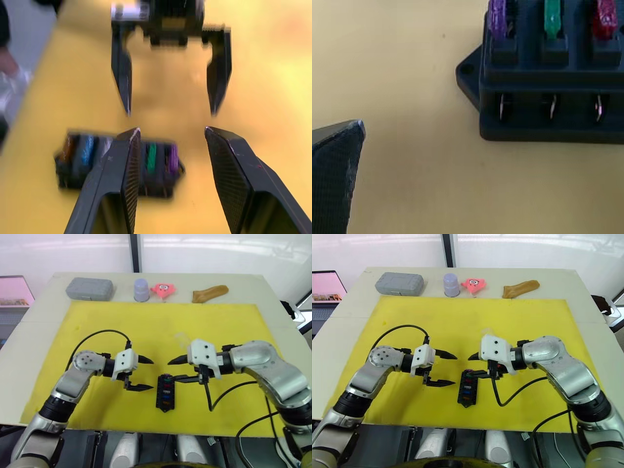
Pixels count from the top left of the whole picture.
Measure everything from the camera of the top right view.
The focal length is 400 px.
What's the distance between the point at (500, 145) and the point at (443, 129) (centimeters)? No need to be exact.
2 centimeters

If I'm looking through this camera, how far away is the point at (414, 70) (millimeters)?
164 millimeters

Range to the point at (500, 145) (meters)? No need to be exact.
0.14 meters

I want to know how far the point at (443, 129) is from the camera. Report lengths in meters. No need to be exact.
0.15 meters

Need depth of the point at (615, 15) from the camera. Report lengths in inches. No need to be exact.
5 inches

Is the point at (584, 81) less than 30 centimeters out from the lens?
yes

